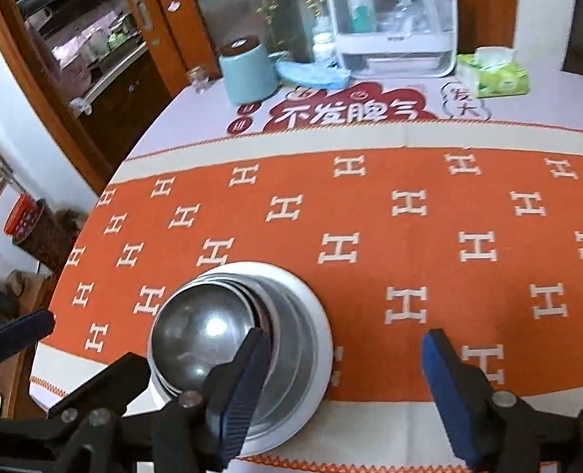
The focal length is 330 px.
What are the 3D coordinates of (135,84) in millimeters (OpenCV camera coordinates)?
(-895, -834, 1528)

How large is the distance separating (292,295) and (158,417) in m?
0.283

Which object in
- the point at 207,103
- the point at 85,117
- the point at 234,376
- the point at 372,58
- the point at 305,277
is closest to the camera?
the point at 234,376

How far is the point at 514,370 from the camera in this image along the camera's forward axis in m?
0.253

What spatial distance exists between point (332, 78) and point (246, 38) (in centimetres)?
21.5

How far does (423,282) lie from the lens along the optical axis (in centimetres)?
34.2

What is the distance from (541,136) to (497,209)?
21.7 centimetres

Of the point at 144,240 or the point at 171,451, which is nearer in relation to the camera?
the point at 171,451

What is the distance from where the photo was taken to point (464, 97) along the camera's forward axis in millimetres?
532

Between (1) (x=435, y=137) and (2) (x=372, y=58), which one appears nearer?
(1) (x=435, y=137)

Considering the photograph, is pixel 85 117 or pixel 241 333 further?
pixel 85 117

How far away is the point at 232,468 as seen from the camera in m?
0.274

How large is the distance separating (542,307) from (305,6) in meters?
0.809

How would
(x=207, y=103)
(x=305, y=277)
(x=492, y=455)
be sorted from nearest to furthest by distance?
1. (x=492, y=455)
2. (x=305, y=277)
3. (x=207, y=103)

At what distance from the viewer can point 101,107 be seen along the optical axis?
1.318 metres

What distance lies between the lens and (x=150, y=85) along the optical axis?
164.4cm

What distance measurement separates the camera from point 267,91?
2.196ft

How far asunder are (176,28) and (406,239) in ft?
2.698

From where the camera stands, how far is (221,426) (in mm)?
80

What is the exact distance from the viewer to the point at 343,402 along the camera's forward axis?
0.954 ft

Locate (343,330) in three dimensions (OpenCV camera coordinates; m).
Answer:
(0.054, 0.100, 0.336)

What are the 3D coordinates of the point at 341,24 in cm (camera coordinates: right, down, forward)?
(8.3, -43.2, 55.9)

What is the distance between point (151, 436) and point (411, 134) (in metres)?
0.533
